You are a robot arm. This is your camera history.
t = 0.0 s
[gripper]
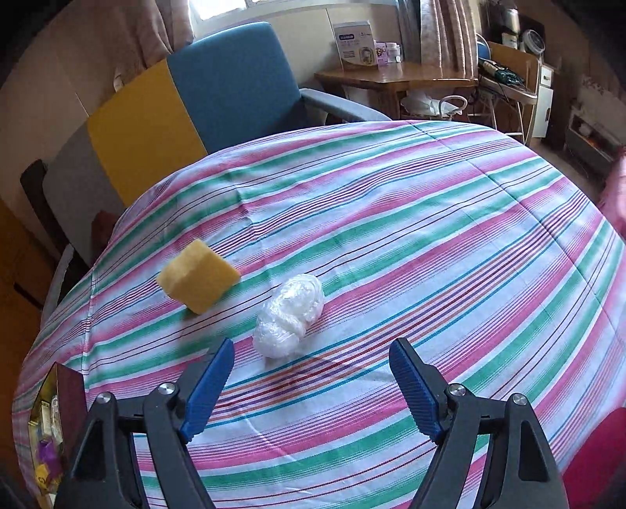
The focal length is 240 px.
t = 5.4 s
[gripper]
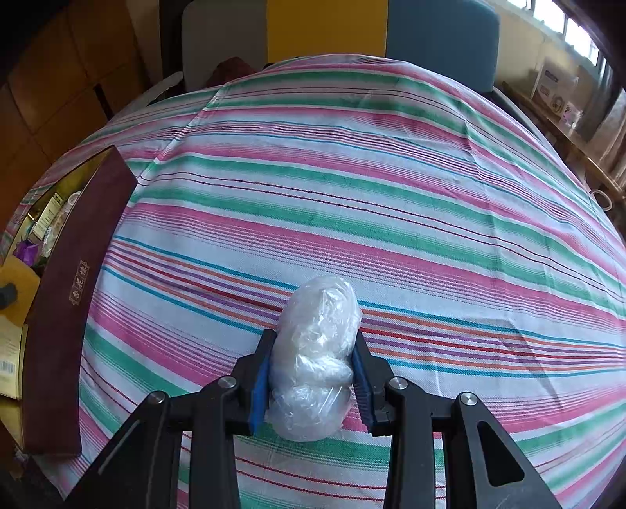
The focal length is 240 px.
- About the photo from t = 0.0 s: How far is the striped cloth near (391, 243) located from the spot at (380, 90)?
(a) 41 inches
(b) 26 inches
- (b)
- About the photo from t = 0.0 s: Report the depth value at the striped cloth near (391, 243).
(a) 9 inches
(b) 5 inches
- (a)
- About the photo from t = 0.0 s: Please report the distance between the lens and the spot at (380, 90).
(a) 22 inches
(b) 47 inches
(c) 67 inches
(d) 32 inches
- (a)
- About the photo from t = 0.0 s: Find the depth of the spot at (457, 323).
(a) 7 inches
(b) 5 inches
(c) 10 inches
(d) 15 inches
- (a)
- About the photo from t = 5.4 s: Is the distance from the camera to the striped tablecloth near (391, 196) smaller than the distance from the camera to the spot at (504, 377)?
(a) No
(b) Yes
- (a)
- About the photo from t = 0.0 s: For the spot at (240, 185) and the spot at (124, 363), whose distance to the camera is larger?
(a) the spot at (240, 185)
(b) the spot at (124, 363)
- (a)
